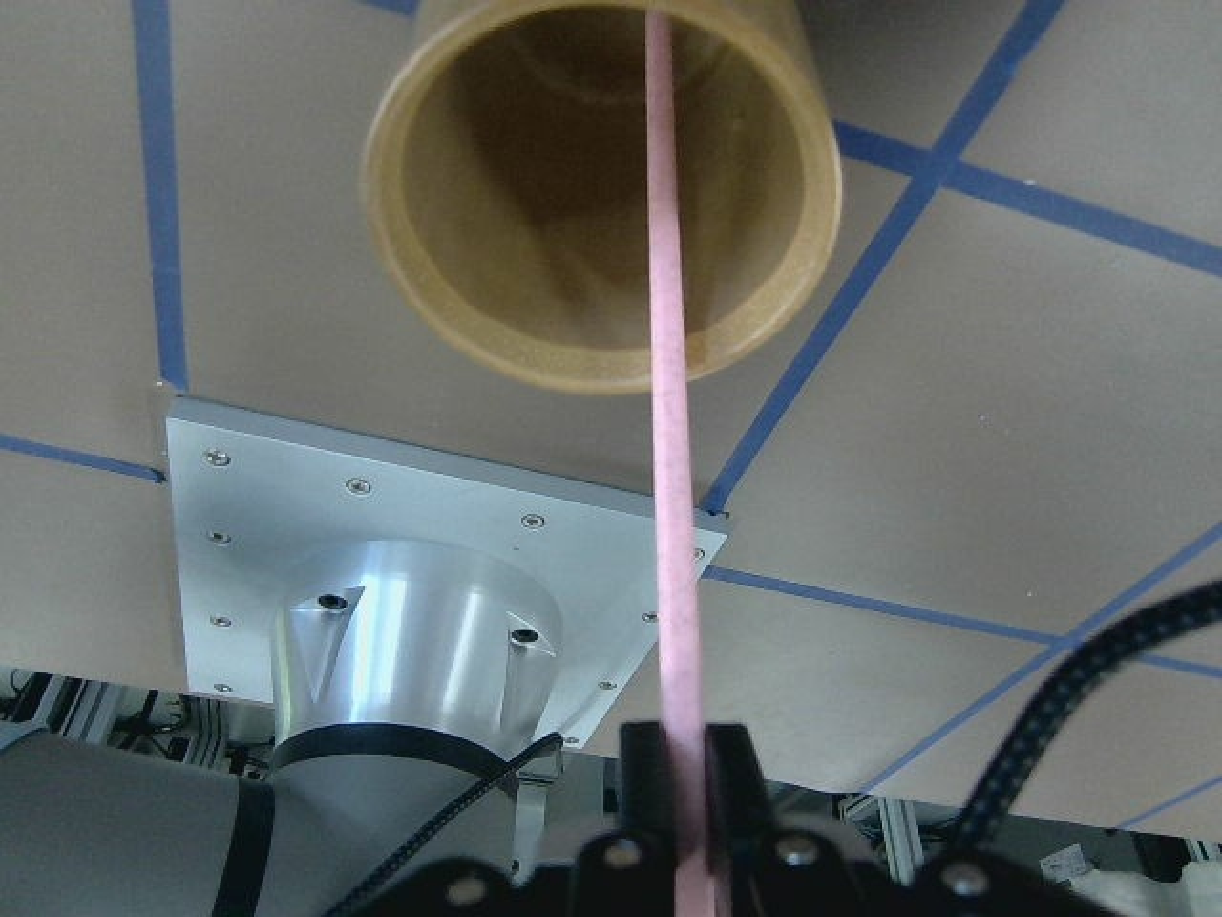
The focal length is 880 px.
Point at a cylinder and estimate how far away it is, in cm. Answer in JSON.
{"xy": [503, 182], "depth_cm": 20.5}
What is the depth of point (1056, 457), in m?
0.385
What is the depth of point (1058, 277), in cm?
31.3
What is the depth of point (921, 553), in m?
0.438
